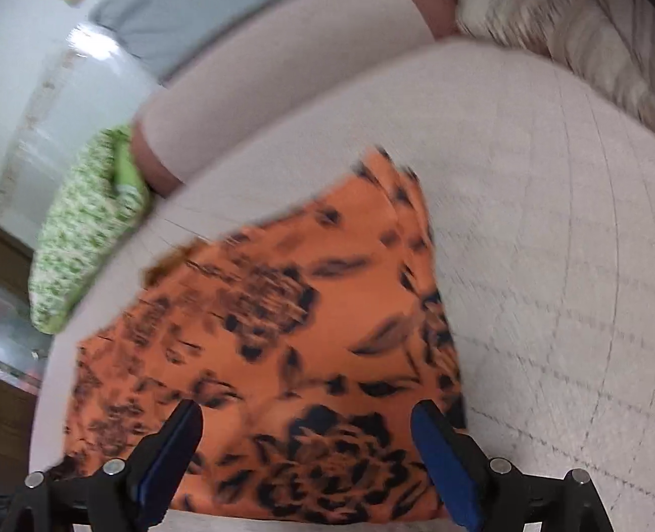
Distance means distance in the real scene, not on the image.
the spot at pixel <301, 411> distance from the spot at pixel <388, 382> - 48 mm.
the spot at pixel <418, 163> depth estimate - 264 mm.
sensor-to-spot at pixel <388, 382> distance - 143 mm.
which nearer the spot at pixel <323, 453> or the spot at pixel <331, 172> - The spot at pixel <323, 453>.
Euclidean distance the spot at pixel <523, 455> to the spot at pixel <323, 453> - 101 mm.
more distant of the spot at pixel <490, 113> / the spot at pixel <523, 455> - The spot at pixel <490, 113>.
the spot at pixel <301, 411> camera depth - 148 mm.
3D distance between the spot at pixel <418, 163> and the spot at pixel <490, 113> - 104 mm.
